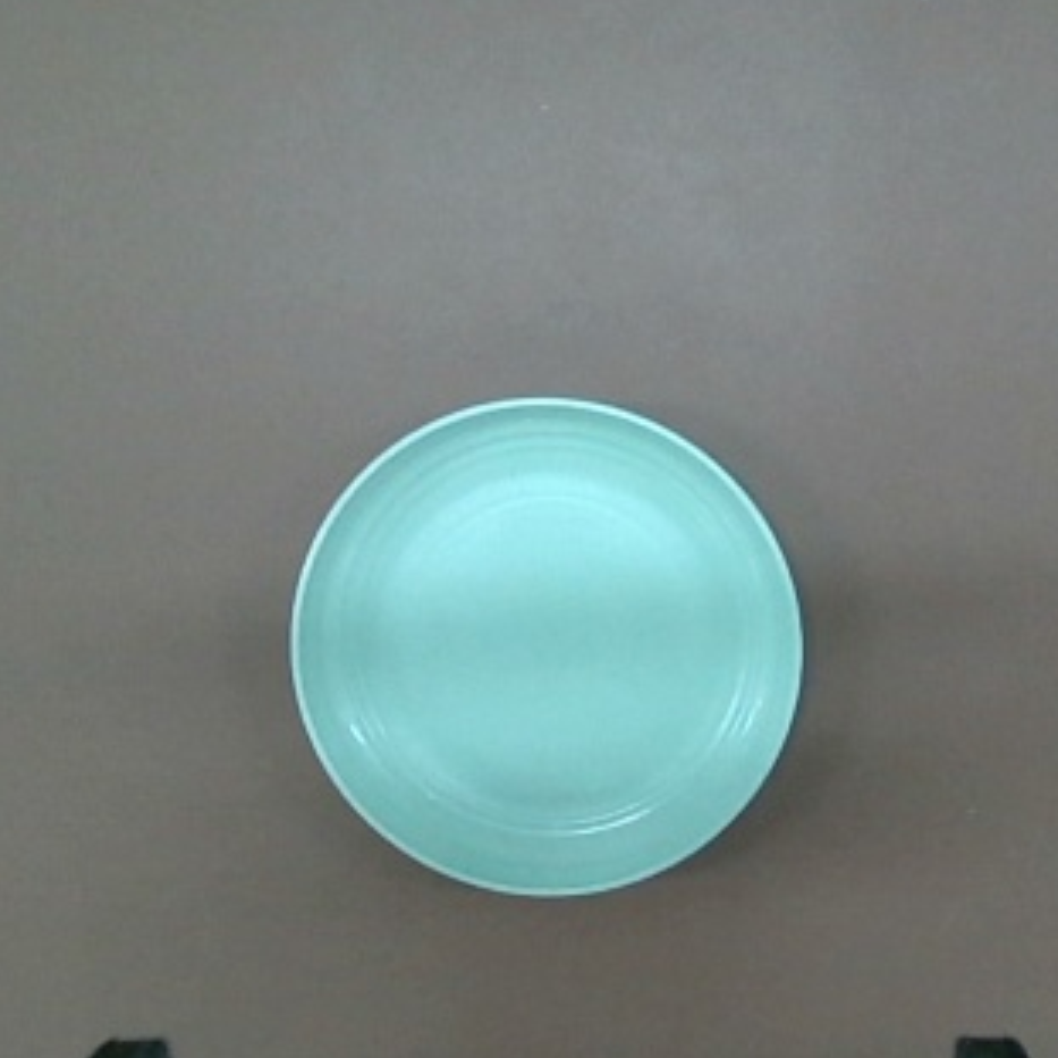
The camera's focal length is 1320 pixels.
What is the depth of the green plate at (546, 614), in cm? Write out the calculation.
Real size ~ 19.8 cm
Edges: (294, 646), (801, 646)
Size in pixels = 801 - 294 = 507 px
Depth = focal length * real size / size in pixels = 1320 * 19.8 / 507 = 51.6 cm
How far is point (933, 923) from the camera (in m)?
0.555
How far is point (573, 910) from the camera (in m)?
0.555
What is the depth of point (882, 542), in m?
0.532
